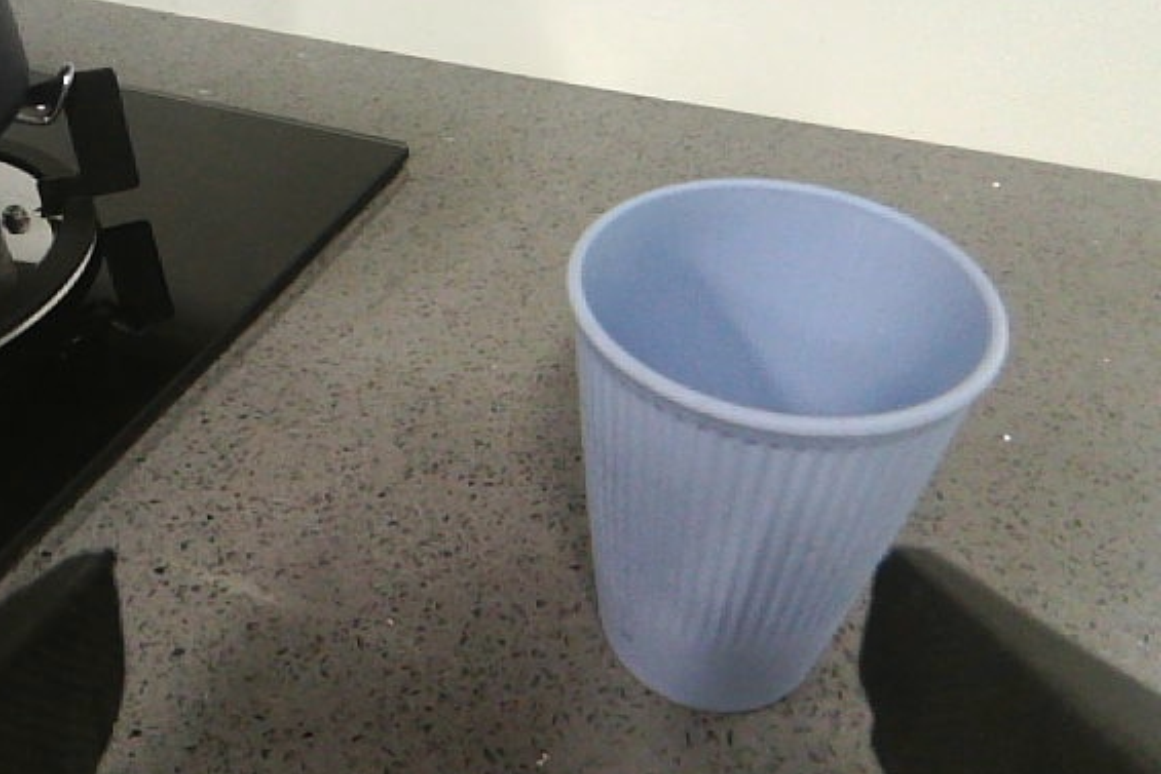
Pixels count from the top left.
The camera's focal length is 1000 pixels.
In the real world, how long is the pale blue ribbed cup at pixel (788, 345)? (Unit: cm)

Around 11.1 centimeters, longest side.

Let's figure out how wide the pale blue ribbed cup at pixel (788, 345) is. (Unit: cm)

7.4 centimeters or so.

